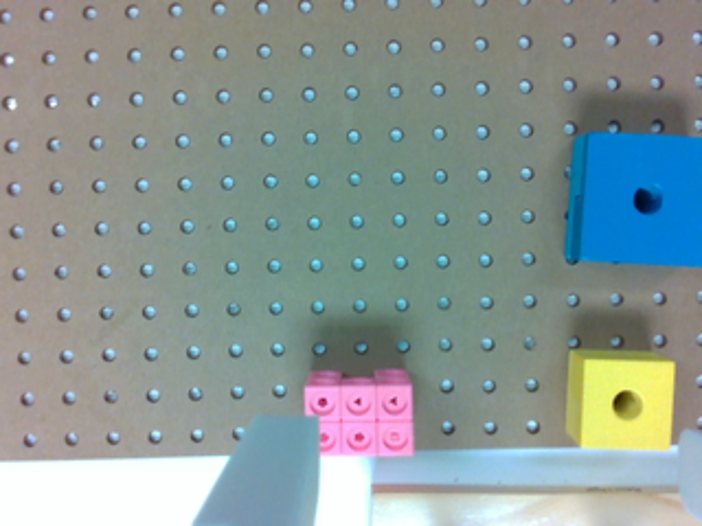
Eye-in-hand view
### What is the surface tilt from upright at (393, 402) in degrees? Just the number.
89

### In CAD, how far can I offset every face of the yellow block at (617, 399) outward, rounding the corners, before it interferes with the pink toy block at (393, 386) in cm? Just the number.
9.3

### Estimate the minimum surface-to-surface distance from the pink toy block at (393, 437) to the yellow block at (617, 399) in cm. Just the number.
9.1

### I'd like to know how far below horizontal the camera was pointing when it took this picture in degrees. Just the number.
87

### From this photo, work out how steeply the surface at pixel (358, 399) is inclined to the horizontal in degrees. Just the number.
1

